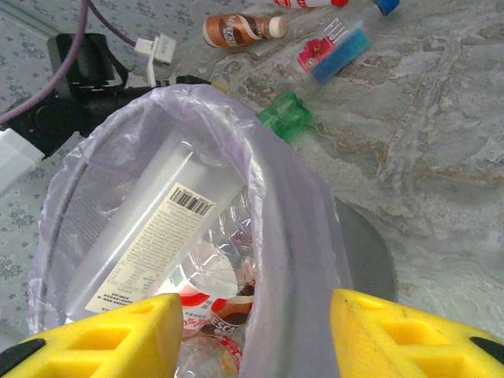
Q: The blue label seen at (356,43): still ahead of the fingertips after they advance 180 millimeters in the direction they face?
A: yes
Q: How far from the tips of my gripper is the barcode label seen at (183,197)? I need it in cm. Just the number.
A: 12.5
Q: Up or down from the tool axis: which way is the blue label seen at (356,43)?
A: up
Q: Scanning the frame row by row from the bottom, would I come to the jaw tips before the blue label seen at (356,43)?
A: yes
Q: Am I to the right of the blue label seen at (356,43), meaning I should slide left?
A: no
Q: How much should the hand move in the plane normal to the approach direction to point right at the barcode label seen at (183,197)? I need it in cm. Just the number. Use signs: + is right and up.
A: (-4.7, -2.0)
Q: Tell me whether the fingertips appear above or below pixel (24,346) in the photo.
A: above
